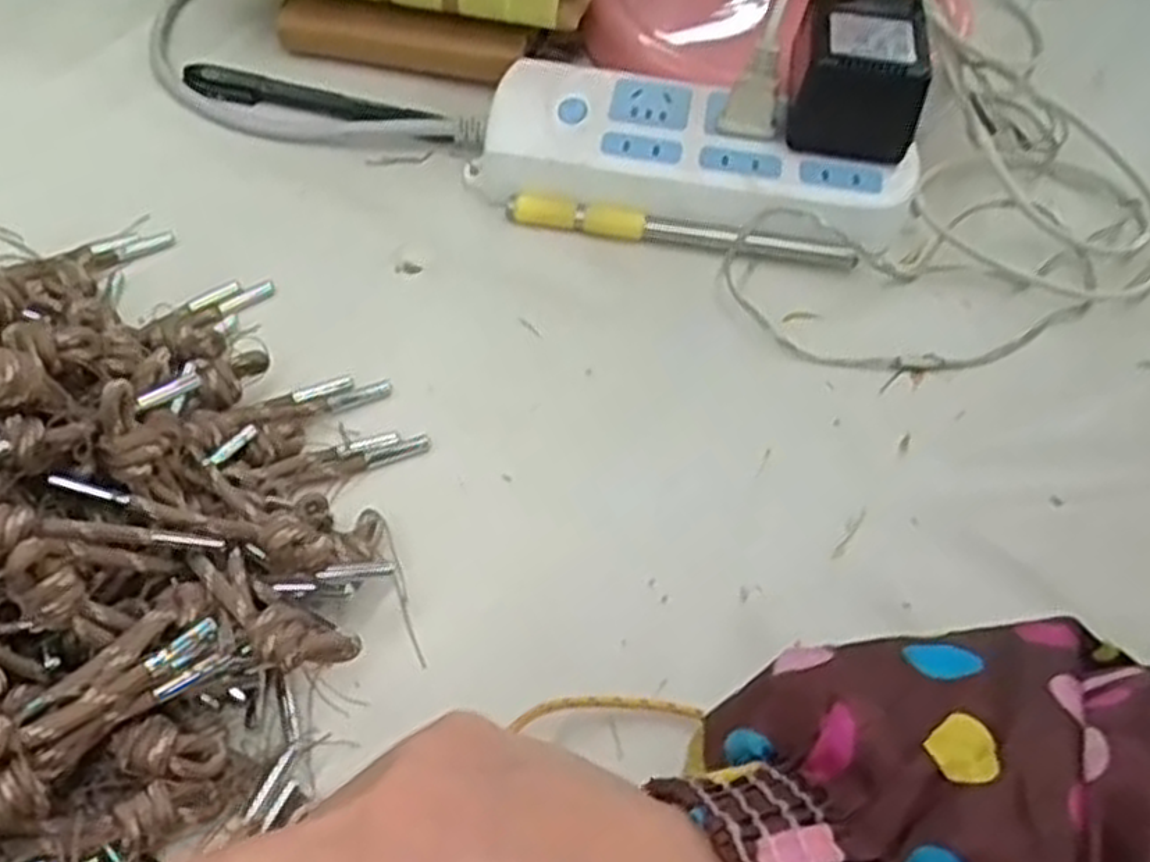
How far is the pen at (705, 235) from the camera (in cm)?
45.5
